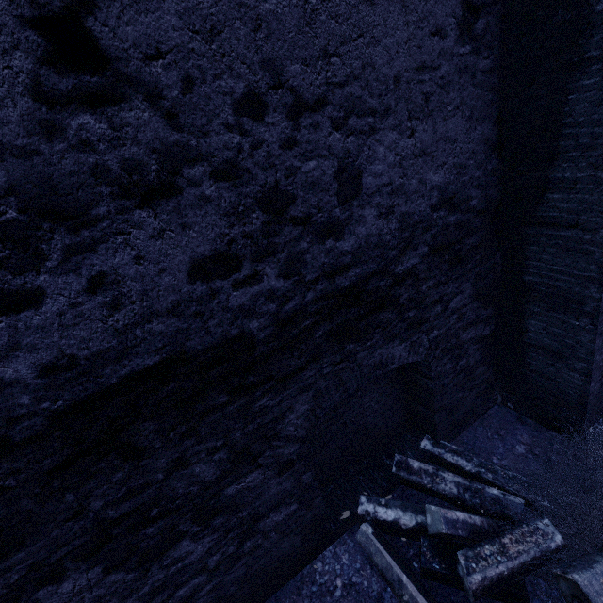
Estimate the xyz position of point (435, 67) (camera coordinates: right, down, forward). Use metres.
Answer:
(0.91, -1.59, 2.05)

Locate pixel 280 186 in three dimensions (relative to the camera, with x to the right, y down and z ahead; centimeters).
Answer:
(-12, -66, 172)

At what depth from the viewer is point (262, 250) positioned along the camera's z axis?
1766 millimetres

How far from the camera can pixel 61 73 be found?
119 cm

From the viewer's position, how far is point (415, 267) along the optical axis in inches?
95.7

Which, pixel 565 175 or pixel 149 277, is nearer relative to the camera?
pixel 149 277

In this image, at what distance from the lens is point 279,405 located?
6.91ft

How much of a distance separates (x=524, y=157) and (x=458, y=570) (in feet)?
10.7

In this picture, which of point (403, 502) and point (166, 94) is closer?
point (166, 94)

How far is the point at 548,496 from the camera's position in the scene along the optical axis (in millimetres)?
2447

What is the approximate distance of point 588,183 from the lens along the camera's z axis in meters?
2.21

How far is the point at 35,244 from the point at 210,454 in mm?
1491

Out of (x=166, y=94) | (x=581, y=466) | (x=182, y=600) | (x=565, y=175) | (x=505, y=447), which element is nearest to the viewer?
(x=166, y=94)

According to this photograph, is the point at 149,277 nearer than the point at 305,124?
Yes

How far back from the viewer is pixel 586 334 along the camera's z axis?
8.57 feet

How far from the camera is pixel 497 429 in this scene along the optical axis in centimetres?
344

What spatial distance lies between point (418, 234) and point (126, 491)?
8.48 ft

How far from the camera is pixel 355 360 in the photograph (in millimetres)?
2363

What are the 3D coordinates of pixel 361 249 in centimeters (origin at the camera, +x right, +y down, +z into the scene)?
(42, -37, 212)

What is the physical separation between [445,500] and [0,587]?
3.22 meters

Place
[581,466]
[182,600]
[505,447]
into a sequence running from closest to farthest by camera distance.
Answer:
[182,600] < [581,466] < [505,447]

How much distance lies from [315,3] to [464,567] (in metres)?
3.62

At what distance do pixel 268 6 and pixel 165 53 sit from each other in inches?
23.0
